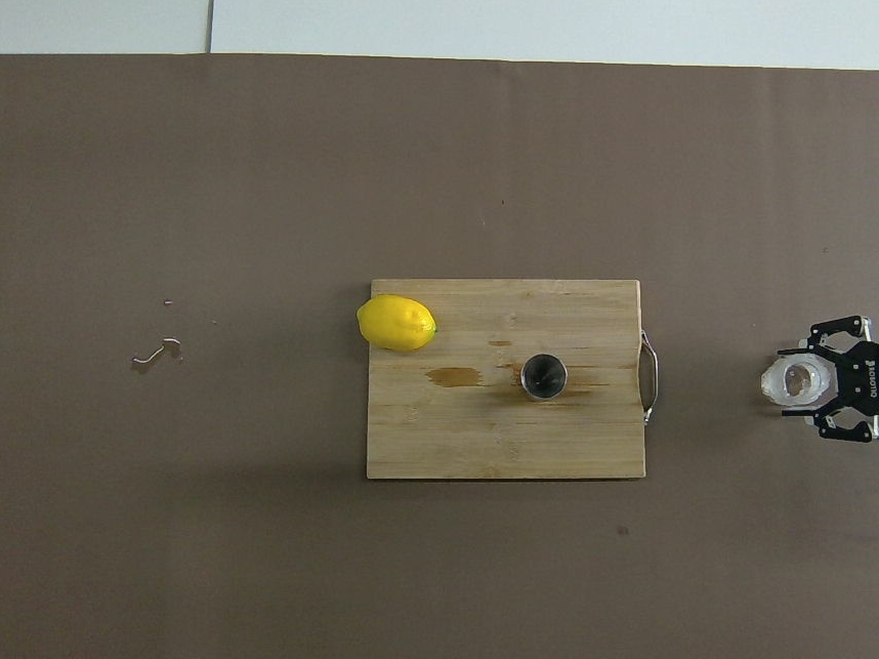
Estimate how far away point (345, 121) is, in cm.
92.2
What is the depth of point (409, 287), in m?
0.873
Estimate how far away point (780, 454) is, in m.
0.860
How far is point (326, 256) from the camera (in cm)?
89.2
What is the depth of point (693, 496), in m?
0.856
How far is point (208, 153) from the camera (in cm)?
90.3
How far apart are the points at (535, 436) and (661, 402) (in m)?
0.165
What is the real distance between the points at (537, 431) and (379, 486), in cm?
20.2
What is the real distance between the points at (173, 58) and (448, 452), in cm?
63.4
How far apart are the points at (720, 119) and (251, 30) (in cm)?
63.3
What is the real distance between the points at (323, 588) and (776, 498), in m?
0.556
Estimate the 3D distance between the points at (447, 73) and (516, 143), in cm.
13.3
